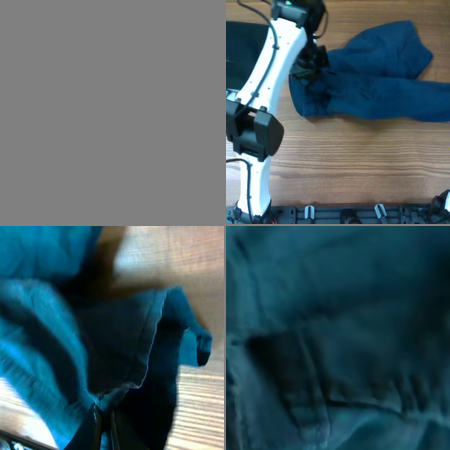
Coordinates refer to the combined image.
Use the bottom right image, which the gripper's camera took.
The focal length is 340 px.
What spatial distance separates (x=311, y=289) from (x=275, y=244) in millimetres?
39

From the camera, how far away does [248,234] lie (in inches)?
8.31

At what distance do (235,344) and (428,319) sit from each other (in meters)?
0.137

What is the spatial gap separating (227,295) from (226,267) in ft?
0.062

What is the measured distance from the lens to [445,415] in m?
0.252

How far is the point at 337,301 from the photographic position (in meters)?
0.241

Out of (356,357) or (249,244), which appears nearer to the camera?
(249,244)

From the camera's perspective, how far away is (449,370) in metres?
0.251

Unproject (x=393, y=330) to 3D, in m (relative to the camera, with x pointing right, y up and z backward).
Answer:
(0.038, 0.005, -0.246)

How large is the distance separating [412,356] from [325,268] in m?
0.086

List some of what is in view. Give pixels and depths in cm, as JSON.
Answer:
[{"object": "navy trousers", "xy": [389, 336], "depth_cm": 24.5}]

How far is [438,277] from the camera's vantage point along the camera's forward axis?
0.819 ft

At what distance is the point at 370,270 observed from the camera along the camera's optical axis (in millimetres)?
240

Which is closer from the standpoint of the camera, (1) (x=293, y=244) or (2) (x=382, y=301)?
(1) (x=293, y=244)

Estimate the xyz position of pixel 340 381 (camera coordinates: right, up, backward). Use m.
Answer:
(0.001, -0.030, -0.229)

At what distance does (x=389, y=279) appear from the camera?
24.4 cm

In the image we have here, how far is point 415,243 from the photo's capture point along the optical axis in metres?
0.238
